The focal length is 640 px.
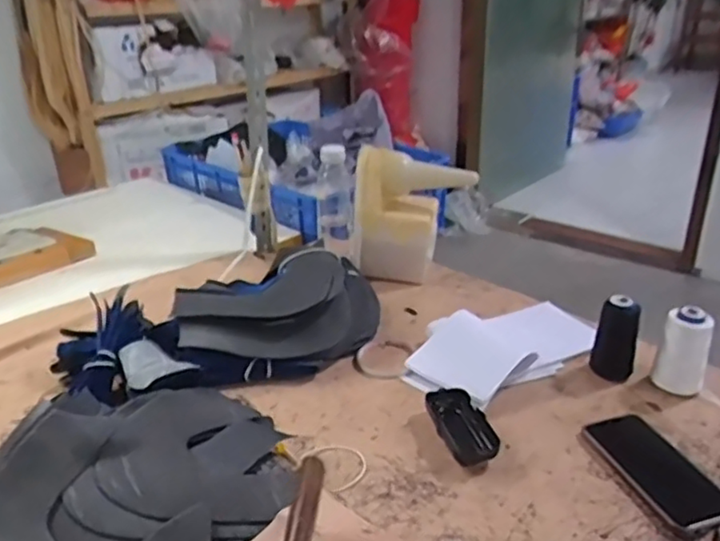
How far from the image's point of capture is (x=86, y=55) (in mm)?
2101

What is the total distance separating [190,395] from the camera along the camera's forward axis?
27.61 inches

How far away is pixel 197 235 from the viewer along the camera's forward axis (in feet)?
3.785

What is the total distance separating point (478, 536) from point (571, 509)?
10.0 cm

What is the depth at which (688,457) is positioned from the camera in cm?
67.0

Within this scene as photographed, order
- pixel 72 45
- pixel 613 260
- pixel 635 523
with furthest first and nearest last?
pixel 613 260 → pixel 72 45 → pixel 635 523

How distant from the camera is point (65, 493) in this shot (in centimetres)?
55.6

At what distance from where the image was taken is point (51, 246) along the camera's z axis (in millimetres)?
1069

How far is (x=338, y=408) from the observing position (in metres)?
0.750

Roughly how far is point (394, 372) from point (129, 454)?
33.9cm

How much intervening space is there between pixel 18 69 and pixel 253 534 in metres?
2.110

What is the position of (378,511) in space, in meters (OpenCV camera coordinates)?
(0.017, 0.229, 0.604)

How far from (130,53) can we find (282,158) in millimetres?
959

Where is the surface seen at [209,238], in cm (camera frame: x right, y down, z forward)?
(-27.2, -5.8, 114.7)

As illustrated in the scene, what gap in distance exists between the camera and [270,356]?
0.782m

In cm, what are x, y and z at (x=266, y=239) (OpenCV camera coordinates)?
(-15.9, -5.2, 107.8)

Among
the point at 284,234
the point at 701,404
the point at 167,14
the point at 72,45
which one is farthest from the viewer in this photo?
the point at 167,14

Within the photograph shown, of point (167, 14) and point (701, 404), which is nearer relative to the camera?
point (701, 404)

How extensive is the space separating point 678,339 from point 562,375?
0.143 metres

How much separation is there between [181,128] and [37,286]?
1.501 m

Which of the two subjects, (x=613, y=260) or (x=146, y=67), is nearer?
(x=146, y=67)

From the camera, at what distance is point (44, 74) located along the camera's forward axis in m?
2.136
